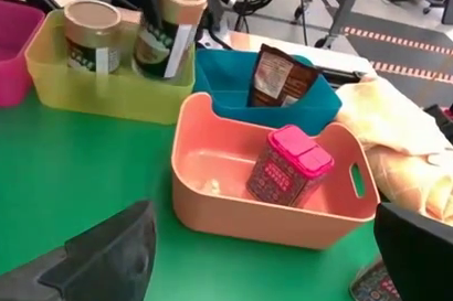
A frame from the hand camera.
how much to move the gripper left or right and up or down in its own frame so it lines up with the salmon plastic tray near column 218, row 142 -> left by 3.5 centimetres, then down by 8.4 centimetres
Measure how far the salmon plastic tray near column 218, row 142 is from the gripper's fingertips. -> about 33.0 centimetres
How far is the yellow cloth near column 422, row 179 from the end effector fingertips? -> about 39.9 centimetres
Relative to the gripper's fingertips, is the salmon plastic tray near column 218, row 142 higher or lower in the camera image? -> higher
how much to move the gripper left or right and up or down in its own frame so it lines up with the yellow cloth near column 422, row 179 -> right by 21.9 centimetres, then down by 12.8 centimetres
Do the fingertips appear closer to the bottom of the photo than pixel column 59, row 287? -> no
